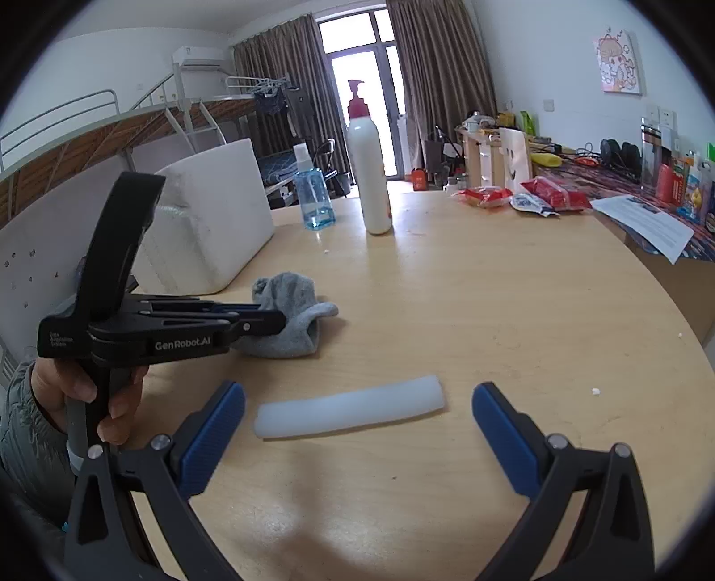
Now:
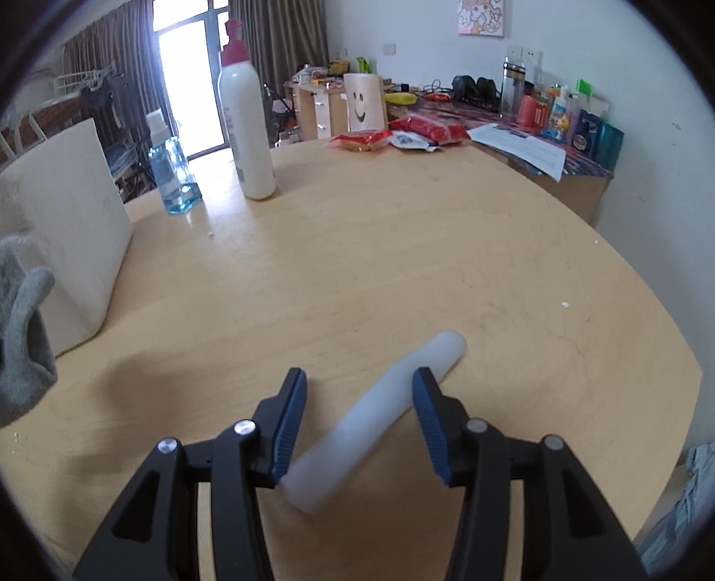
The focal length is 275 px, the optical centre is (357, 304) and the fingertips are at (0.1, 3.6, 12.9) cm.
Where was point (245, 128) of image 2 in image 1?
[365, 175]
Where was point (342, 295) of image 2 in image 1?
[387, 320]
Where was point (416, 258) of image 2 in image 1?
[466, 309]
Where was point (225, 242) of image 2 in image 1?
[332, 260]
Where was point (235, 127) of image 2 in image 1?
[358, 172]
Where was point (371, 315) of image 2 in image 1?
[398, 341]
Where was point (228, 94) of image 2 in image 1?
[355, 143]
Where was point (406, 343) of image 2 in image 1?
[407, 371]
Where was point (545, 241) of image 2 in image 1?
[615, 322]
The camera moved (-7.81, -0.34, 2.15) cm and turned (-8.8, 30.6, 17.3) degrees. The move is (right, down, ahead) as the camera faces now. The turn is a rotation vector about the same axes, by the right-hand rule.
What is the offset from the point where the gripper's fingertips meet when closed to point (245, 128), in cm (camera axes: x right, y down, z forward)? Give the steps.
Same point in image 1: (365, 175)
Lens distortion: too large to triangulate
Depth ≈ 19.3 cm
Right of the camera ≈ -10.0 cm
Down from the camera ≈ -15.7 cm
Offset = (right, down, depth) − fingertips = (-10.0, -15.7, 19.3) − (0.1, 3.6, 12.9) = (-10.1, -19.3, 6.4) cm
Between the fingers? no
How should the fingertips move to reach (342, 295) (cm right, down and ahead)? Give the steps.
Same point in image 1: (387, 320)
Lens distortion: small
With the camera's turn undone = (387, 320) rotated by (8.8, -30.6, -17.3) degrees = (231, 290)
Shift in x = 231 − 342 = -111 px
Pixels from centre = 231 − 357 = -126 px
Depth = (focal length × move right − pixels from centre × move ahead) ÷ shift = (275 × (-7.81) − (-126) × 2.15) ÷ (-111) = (-2147.75 − (-270.9)) ÷ (-111) = -1876.85 ÷ (-111) = 16.9 cm
Right of the camera = (x − centre x) × depth ÷ focal length = (342 − 357) × 16.9 ÷ 275 = -0.9 cm
Down from the camera = (y − centre y) × depth ÷ focal length = (295 − 304) × 16.9 ÷ 275 = -0.6 cm
Offset = (right, down, depth) − fingertips = (-0.9, -0.6, 16.9) − (0.1, 3.6, 12.9) = (-1.0, -4.2, 4.0) cm
Between the fingers? no
